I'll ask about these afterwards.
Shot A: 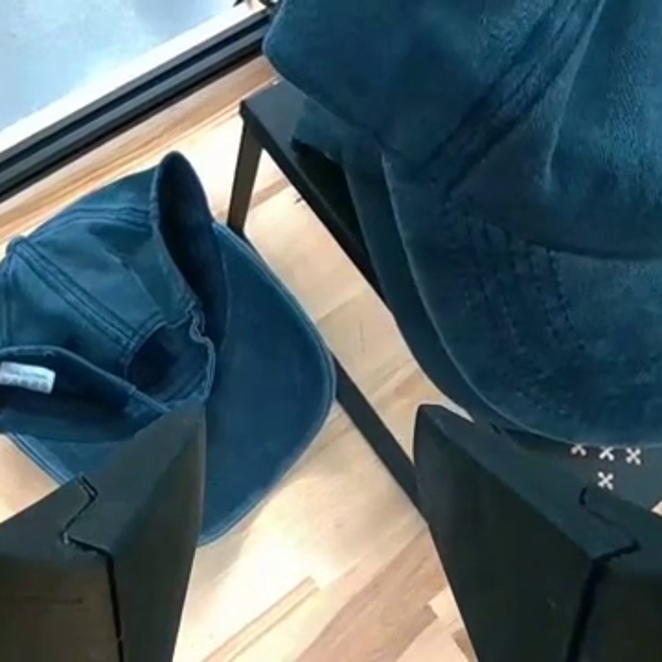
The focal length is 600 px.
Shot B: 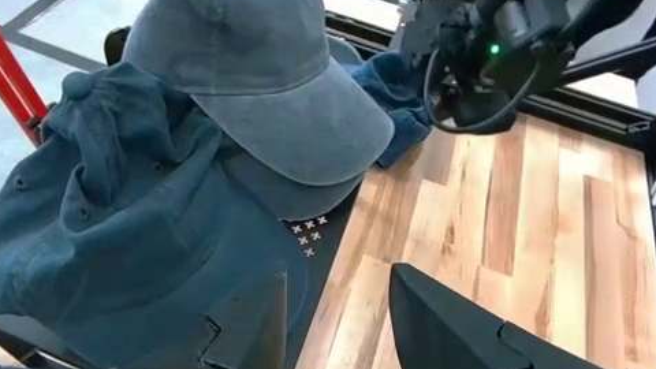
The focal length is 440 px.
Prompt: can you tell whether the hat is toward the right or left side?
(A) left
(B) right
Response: (A)

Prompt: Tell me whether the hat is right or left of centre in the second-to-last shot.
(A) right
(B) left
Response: (B)

